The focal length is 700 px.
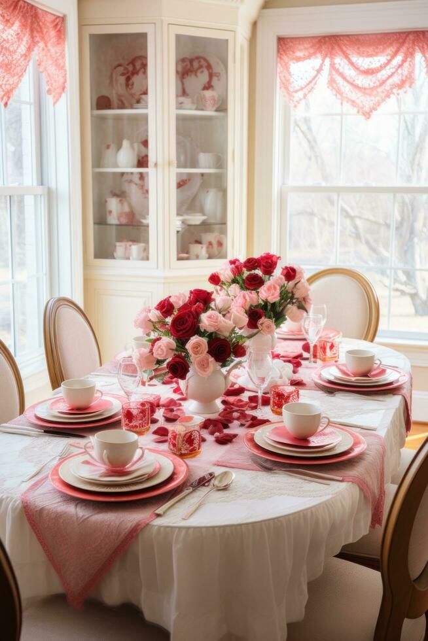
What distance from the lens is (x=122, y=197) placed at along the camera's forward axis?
3.81 meters

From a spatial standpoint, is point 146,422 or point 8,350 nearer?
point 146,422

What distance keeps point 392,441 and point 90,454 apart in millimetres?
866

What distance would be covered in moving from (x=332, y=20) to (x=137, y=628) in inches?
133

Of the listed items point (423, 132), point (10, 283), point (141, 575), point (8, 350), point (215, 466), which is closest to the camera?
point (141, 575)

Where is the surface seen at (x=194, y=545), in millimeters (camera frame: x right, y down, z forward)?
(-35, 405, 1250)

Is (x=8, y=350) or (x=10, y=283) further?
(x=10, y=283)

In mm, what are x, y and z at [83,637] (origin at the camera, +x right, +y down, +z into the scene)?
(-255, 620, 1361)

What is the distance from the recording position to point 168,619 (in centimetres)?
128

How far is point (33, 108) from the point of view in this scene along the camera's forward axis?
3455 millimetres

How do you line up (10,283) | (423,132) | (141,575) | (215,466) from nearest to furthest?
(141,575) < (215,466) < (10,283) < (423,132)

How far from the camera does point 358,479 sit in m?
1.51

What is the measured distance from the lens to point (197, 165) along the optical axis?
12.5ft

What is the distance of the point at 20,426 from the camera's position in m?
1.81

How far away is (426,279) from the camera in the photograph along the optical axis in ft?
13.4

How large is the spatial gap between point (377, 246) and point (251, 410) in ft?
7.95

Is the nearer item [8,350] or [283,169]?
[8,350]

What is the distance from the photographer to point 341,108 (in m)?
4.03

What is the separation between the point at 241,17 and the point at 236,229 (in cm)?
111

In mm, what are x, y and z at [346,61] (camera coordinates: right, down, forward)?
(728, -1423, 3828)

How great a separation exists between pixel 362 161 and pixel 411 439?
1.61 m

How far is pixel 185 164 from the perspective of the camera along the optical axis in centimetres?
378

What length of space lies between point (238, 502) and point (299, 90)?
310 cm
